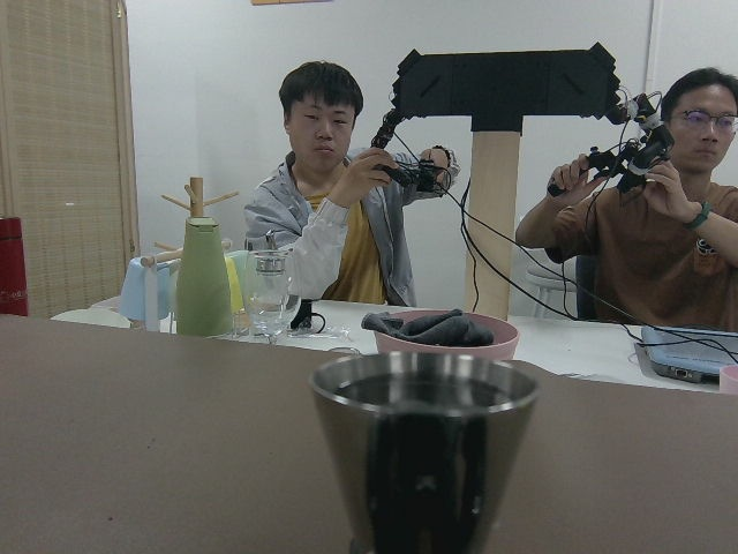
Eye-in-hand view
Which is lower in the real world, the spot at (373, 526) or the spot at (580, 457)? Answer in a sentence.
It's the spot at (580, 457).
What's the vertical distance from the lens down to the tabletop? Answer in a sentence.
It's 0.186 m up.
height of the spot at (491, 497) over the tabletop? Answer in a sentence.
Its height is 0.054 m.
